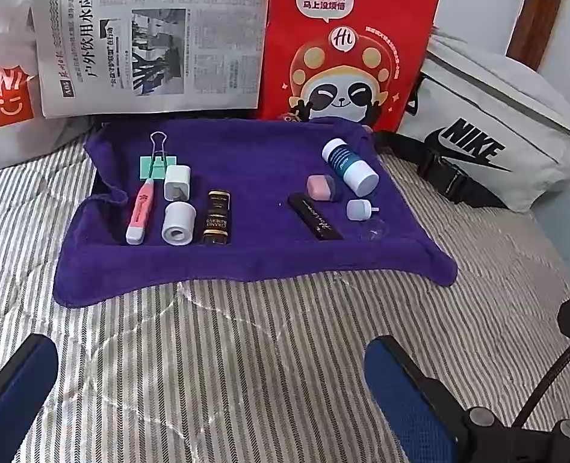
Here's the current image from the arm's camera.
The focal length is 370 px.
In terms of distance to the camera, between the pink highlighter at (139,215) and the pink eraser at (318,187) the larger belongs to the pink eraser.
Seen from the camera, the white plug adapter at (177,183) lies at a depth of 36.0 centimeters.
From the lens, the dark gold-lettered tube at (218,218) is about 35.7 centimeters away.
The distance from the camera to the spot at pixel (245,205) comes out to 39.0 centimeters.
